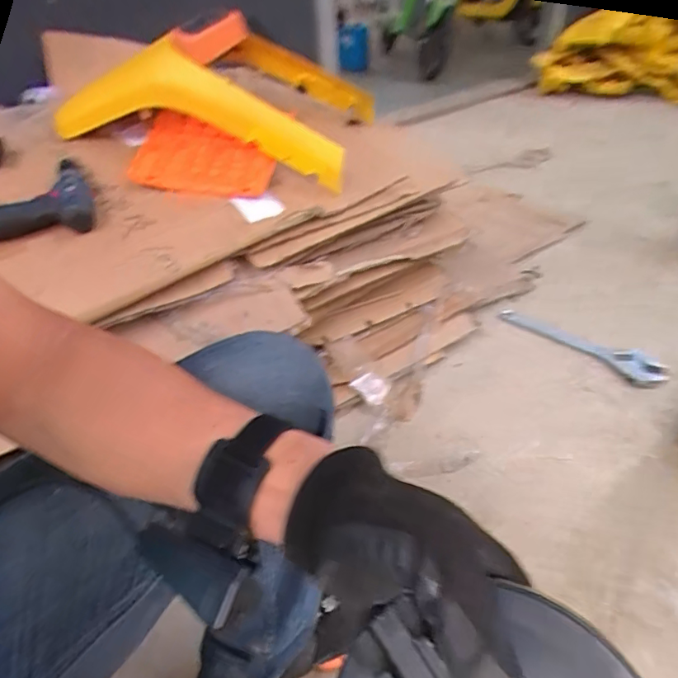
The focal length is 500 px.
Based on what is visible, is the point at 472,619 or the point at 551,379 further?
the point at 551,379

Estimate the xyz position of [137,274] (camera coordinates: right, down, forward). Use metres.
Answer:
(-0.320, -0.103, 0.798)

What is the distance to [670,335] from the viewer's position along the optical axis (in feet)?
3.612

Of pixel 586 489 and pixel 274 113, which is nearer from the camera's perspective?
pixel 586 489

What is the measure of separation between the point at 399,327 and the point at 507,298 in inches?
12.54

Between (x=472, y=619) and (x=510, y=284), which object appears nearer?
(x=472, y=619)

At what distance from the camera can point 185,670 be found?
0.621 m

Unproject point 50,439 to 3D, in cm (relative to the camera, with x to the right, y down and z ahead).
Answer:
(-16.9, 5.9, 29.4)

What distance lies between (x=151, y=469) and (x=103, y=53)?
1.583m

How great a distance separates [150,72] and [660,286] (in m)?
1.253

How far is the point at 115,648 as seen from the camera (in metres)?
0.362

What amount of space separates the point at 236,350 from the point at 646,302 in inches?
44.61

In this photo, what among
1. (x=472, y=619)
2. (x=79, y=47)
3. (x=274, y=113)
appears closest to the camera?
(x=472, y=619)

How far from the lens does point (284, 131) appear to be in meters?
0.905

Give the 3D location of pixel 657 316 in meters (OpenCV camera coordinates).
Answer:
(0.727, -0.052, 1.147)

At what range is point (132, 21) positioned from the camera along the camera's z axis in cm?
111.0

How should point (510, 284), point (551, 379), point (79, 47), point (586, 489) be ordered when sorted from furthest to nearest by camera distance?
point (79, 47)
point (510, 284)
point (551, 379)
point (586, 489)

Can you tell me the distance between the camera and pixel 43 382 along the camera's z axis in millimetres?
285

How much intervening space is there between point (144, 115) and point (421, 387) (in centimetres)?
76.5

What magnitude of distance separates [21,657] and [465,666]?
0.308 meters

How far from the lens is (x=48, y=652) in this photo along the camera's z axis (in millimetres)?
331

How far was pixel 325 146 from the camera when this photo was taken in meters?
0.885

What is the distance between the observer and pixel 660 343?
42.87 inches
